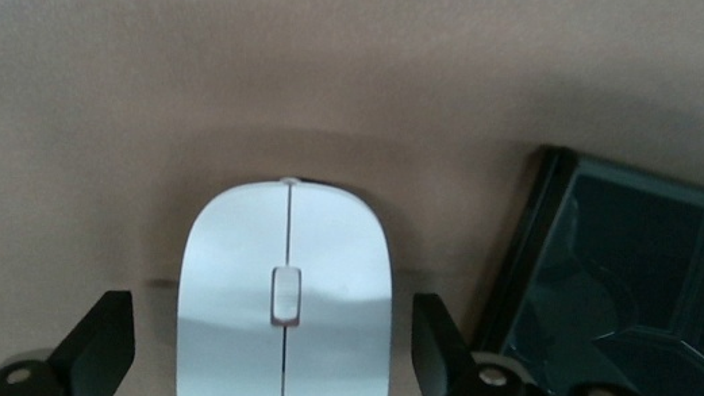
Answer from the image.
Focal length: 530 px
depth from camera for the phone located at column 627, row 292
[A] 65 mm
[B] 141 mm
[B] 141 mm
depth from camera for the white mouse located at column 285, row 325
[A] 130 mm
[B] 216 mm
[A] 130 mm
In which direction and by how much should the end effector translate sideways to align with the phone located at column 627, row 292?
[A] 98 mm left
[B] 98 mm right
[B] 98 mm right
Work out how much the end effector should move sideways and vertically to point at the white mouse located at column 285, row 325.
5 mm right, 18 mm up.
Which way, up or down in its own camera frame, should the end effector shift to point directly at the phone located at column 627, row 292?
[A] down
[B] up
[B] up
